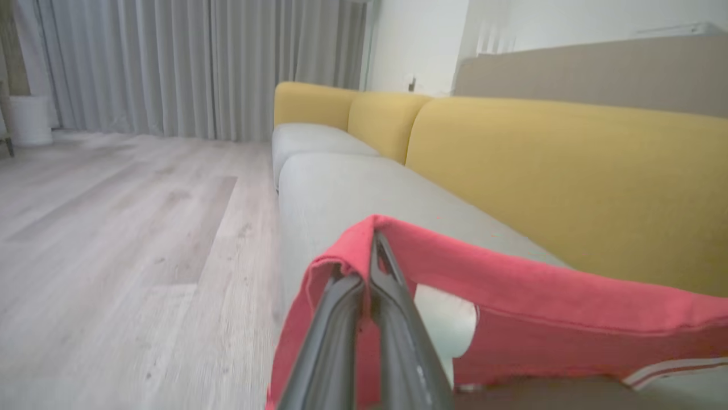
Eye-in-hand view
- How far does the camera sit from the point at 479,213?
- That's 0.768 m.
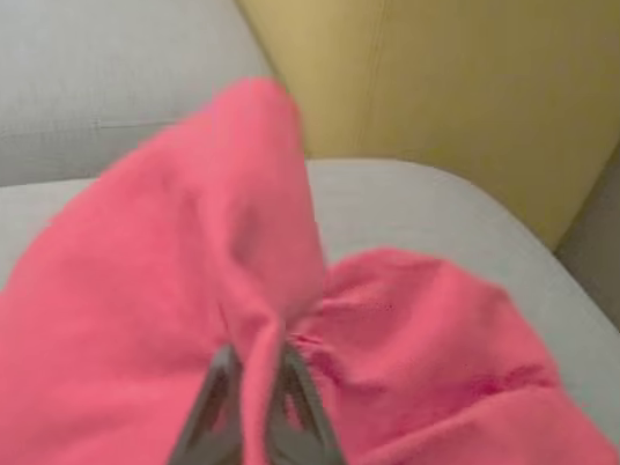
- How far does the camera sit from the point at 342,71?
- That's 0.513 m.
